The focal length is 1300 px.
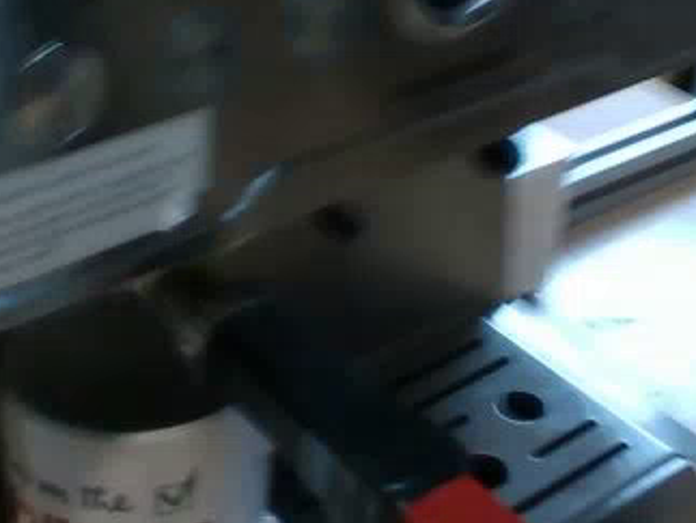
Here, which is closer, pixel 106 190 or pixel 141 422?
pixel 106 190

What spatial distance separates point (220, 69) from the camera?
0.270 meters

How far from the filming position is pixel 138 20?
252mm

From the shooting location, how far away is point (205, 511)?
0.369 metres

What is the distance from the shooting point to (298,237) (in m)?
0.468

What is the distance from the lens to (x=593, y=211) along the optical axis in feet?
2.393

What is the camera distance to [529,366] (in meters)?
0.527

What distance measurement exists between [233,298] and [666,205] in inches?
18.57

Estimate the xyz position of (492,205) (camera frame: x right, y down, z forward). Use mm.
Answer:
(59, -23, 541)

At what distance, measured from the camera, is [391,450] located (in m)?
0.279

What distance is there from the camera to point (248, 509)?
386mm

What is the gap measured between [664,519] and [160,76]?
0.292 meters

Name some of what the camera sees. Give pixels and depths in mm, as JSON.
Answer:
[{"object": "espresso machine", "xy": [233, 11], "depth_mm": 265}, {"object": "metal holder", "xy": [319, 420], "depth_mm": 285}]

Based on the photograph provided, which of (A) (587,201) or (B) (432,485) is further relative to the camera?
(A) (587,201)

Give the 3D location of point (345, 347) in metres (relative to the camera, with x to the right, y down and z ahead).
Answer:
(-0.001, 0.034, 0.516)

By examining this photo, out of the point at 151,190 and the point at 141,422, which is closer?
the point at 151,190

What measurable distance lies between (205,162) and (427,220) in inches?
9.67

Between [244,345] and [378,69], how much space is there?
0.232 ft
